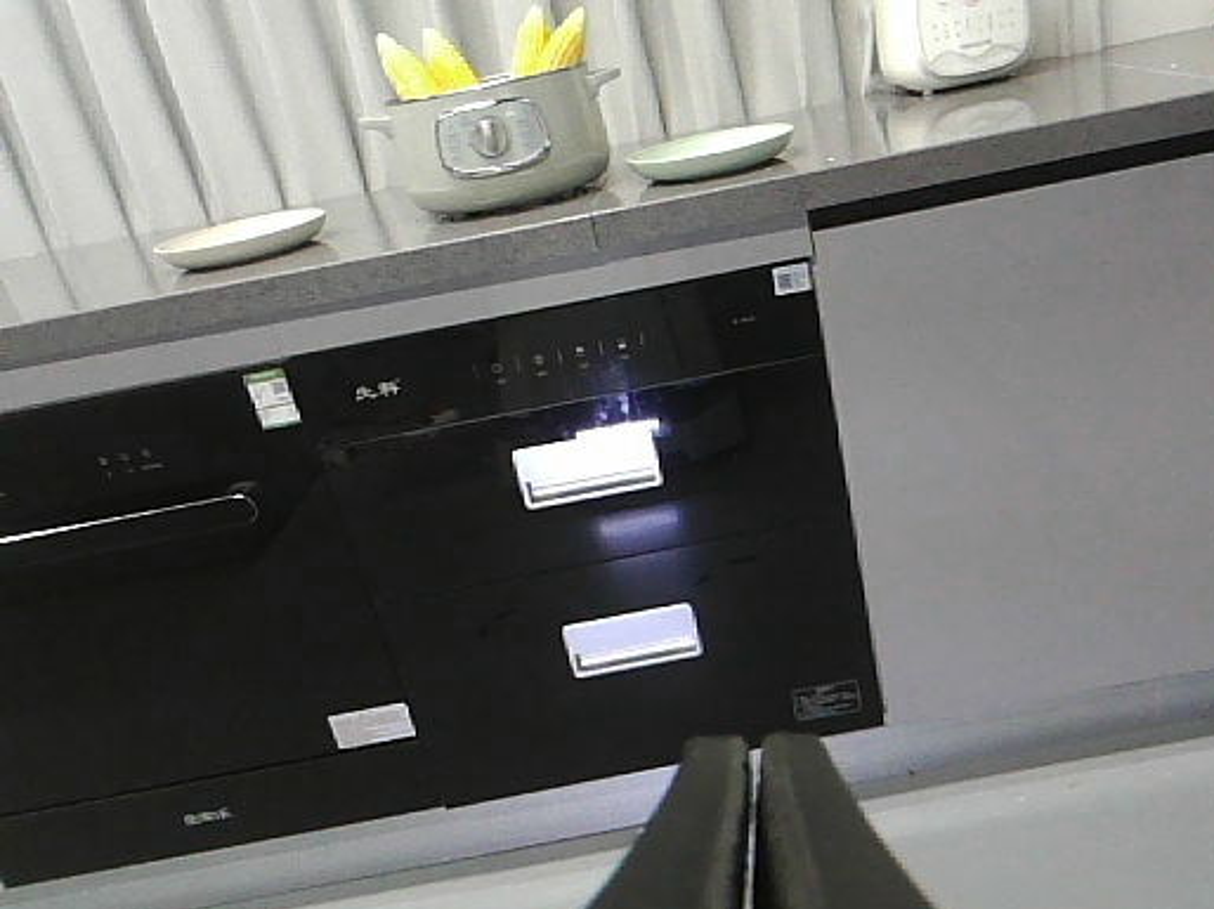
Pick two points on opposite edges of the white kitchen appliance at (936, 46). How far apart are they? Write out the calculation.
True span ~ 21.1 cm
Edge pixels: (877, 46), (1028, 46)
Span in the image = 1028 - 877 = 151 px
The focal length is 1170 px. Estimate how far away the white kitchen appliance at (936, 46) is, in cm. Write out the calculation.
Depth = focal length * true span / span in the image = 1170 * 21.1 / 151 = 163.5 cm
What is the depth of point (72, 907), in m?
1.583
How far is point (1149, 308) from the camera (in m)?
1.319
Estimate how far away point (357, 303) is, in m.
1.267
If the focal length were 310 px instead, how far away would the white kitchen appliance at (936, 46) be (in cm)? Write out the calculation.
Depth = focal length * true span / span in the image = 310 * 21.1 / 151 = 43.3 cm
